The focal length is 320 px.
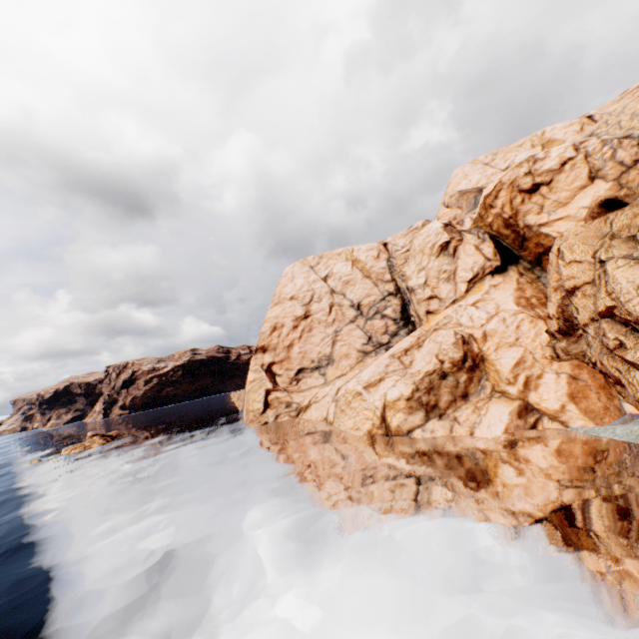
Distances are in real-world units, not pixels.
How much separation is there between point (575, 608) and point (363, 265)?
51517 mm

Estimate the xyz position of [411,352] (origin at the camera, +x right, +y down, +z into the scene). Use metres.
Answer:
(10.06, 3.64, 34.81)

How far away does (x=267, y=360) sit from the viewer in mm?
55438

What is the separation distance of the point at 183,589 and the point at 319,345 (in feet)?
140

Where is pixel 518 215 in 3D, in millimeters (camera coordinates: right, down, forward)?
(22327, -11695, 35812)

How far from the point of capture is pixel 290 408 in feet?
149

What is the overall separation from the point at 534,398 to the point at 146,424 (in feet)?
220

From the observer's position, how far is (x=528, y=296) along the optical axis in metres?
32.7

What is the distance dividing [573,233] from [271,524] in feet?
99.8

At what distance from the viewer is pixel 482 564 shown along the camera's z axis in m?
12.0

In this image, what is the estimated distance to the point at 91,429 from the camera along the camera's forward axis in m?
73.8

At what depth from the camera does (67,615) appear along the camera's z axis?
1358 centimetres

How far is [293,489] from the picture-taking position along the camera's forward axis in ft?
70.6

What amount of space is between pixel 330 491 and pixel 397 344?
21242 mm

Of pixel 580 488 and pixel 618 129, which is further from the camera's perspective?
pixel 618 129

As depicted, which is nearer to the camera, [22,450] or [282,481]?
[282,481]

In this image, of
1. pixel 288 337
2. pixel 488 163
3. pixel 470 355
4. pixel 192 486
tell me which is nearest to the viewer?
pixel 192 486

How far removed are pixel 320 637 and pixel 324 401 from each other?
104ft

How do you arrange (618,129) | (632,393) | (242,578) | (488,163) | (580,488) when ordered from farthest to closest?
1. (488,163)
2. (618,129)
3. (632,393)
4. (580,488)
5. (242,578)

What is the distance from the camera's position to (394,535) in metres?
14.6

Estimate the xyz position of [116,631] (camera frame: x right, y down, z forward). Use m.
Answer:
(-7.75, 11.89, 12.18)

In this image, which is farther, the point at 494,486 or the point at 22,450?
the point at 22,450

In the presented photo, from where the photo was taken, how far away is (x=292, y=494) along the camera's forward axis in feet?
68.2
